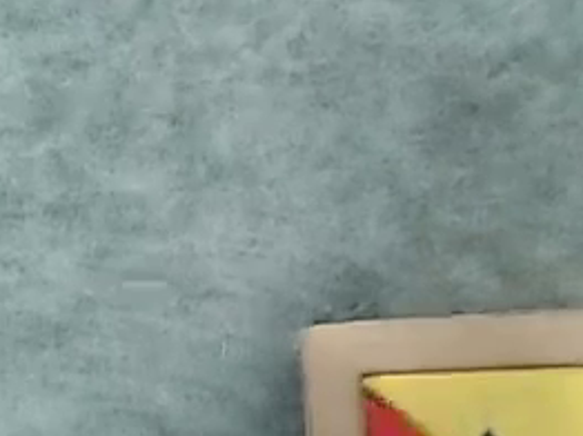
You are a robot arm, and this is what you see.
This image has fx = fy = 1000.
Can you tell how far the spot at pixel [530, 370] is from the camera? Reply in plain English.
It's roughly 0.171 meters from the lens.
is the camera less than 0.4 meters away from the spot at pixel [399, 350]
yes
How far is the spot at pixel [34, 345] from me, looking through this camera? Reply in plain English.
I'd say 0.177 meters.
Depth of the spot at pixel [512, 156] from the viewer? Reply in plain English.
About 0.188 meters.
is the camera less than 0.3 meters away from the spot at pixel [76, 194]
yes
Next, the distance between the spot at pixel [34, 345] and the spot at pixel [512, 156]. Reply in plain English.
~0.093 meters
Distance of the spot at pixel [475, 192] from the lens? Reply in plain English.
Approximately 0.185 meters.
I want to know how far the spot at pixel [312, 136] is from the spot at pixel [399, 350]. Reply in plain English.
Straight line: 0.044 meters.
